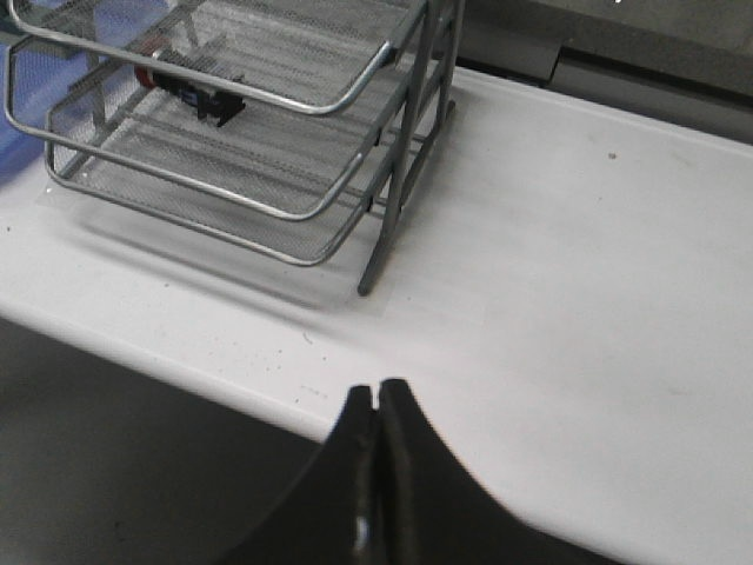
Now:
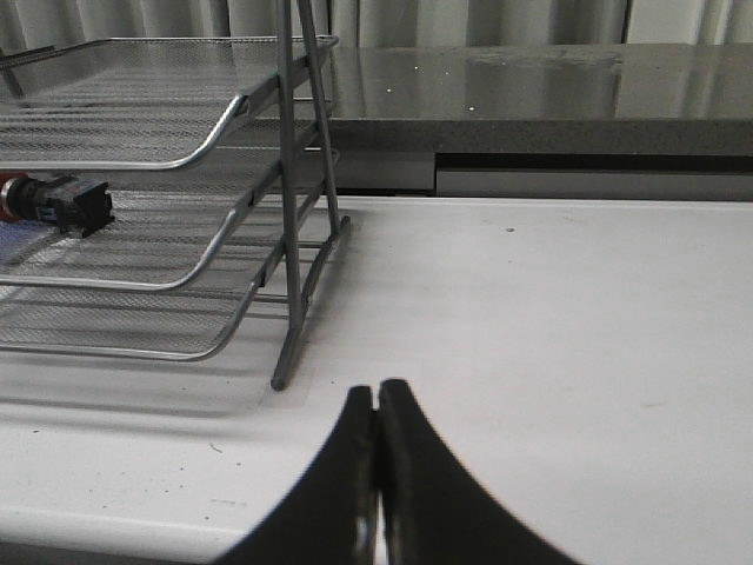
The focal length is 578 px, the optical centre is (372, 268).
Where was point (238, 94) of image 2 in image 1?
[388, 49]
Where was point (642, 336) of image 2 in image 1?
[697, 317]
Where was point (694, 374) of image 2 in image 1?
[727, 370]
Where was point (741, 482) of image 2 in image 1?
[723, 481]
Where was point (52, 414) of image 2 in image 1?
[178, 272]
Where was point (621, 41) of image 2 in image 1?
out of view
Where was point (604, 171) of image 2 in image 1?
[734, 108]
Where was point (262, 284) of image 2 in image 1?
[369, 208]
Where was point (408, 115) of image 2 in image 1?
out of view
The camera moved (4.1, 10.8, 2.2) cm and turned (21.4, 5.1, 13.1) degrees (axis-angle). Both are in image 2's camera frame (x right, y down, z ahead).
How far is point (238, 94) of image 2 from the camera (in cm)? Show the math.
In image 1: (388, 49)
Lens distortion: small
Corrected for the turn = (388, 49) rotated by (-21.4, -5.1, -13.1) degrees = (314, 280)
Disparity in y = 280 - 94 = 186 px
Pixels from centre = 280 - 268 = 12 px
Depth = (focal length × move down - pixels from centre × move ahead) / disparity = (578 × 10.8 - 12 × 2.2) / 186 = (6242.4 - 26.4) / 186 = 6216 / 186 = 33.4 cm
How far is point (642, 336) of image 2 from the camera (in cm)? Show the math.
In image 1: (697, 317)
Lens distortion: small
Corrected for the turn = (697, 317) rotated by (-21.4, -5.1, -13.1) degrees = (683, 466)
Disparity in y = 466 - 336 = 130 px
Pixels from centre = 466 - 268 = 198 px
Depth = (focal length × move down - pixels from centre × move ahead) / disparity = (578 × 10.8 - 198 × 2.2) / 130 = (6242.4 - 435.6) / 130 = 5806.8 / 130 = 44.7 cm
